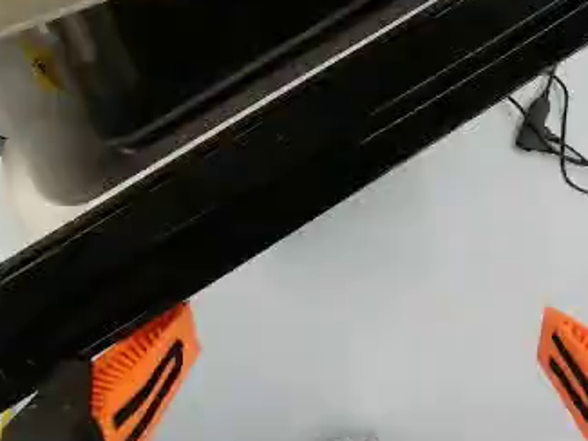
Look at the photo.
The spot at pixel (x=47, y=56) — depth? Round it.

12 inches

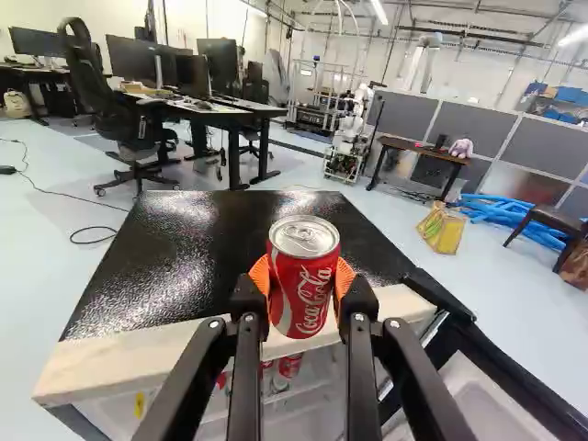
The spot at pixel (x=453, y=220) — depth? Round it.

72 inches

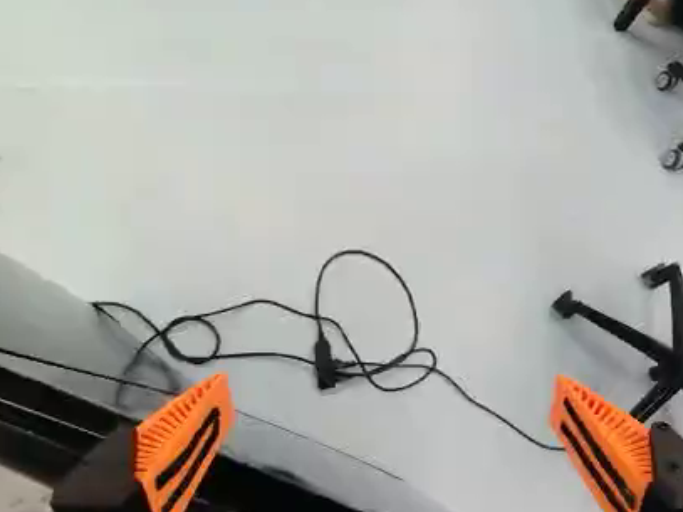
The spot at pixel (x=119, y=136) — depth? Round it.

50 inches

